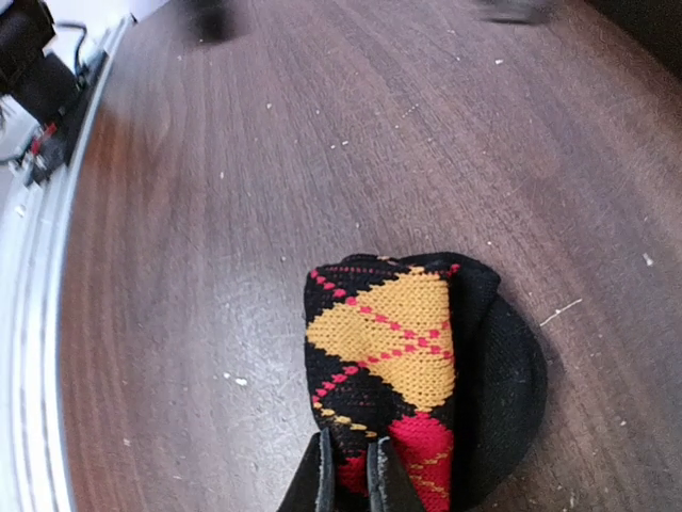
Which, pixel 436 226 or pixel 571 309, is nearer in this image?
pixel 571 309

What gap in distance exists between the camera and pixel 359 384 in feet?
0.269

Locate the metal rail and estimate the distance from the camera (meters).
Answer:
(43, 320), 0.172 meters

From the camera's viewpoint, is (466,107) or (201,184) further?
(201,184)

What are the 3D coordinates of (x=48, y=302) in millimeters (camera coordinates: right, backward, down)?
(-192, -177, 31)

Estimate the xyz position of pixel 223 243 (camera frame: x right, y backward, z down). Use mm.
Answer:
(-54, -154, -4)

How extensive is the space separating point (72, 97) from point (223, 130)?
234 mm

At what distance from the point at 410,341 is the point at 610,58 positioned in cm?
19.4

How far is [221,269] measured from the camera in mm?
149

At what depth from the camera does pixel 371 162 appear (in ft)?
0.495

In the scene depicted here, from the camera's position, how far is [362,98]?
0.553 ft

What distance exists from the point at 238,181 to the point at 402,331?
0.389 ft

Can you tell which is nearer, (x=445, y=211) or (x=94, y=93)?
(x=445, y=211)

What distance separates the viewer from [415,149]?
14.8 cm

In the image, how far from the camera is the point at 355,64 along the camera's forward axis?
18.2 cm

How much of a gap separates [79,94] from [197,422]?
34.5 centimetres

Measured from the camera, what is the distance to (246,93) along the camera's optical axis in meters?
0.196

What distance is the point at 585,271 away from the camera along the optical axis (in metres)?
0.109
